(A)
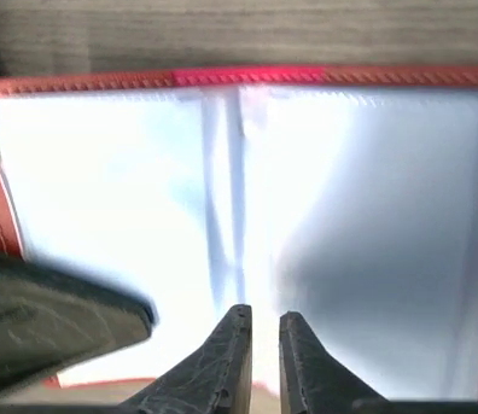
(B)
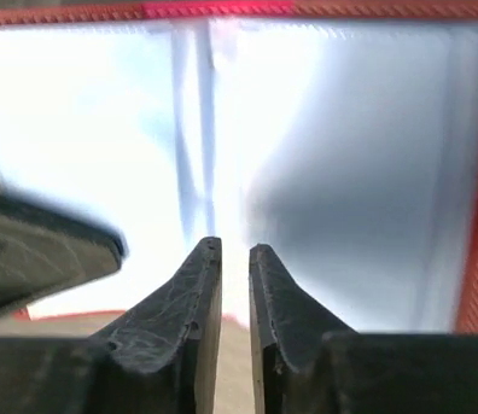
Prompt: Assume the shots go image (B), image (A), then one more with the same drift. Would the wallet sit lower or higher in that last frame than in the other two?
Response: lower

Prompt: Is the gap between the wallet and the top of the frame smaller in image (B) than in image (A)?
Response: yes

